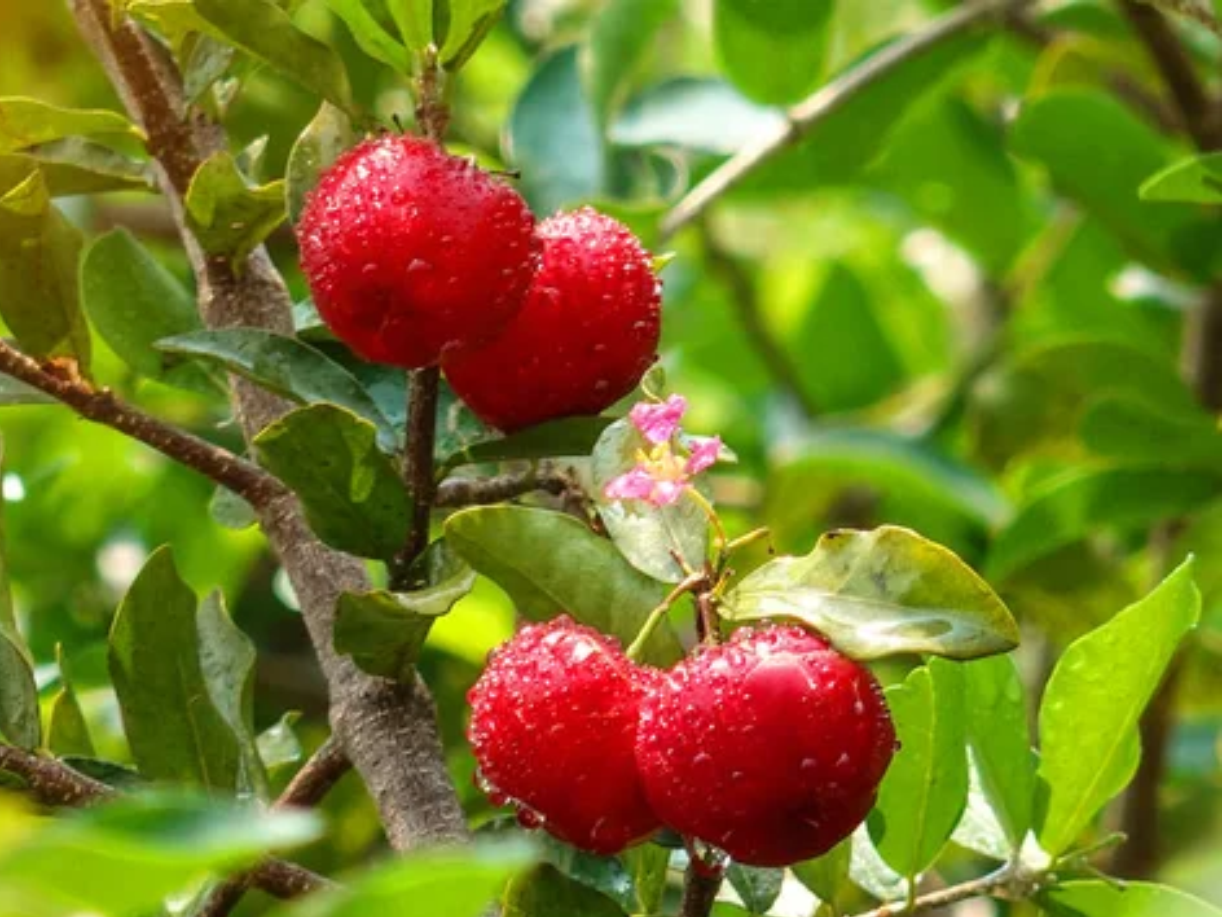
### Estimate the camera's range to the red acerola cherry @ 765,747.
a) 29.0cm b) 15.5cm
a

### How far off is the tree branch @ 76,395 from whoever took this picture?
a) 33.6cm b) 21.1cm
a

### So how far away from us is point 187,123 in this picture?
a) 34.6cm b) 59.5cm
a

### Give me the depth of point 1135,633.
a) 7.9cm b) 16.0cm c) 32.5cm
c

### i need the depth for point 1122,695
a) 33.0cm b) 16.1cm c) 67.5cm d) 7.9cm
a

### distance camera point 576,278
a) 31.7cm b) 8.7cm c) 16.6cm
a

### What distance separates the red acerola cherry @ 765,747 from the tree branch @ 76,395?
a) 4.7cm b) 2.7cm c) 8.2cm
c

### Give an estimate of the distance between point 187,123 and point 1135,633.
a) 6.5cm b) 4.2cm c) 10.3cm d) 2.6cm
c

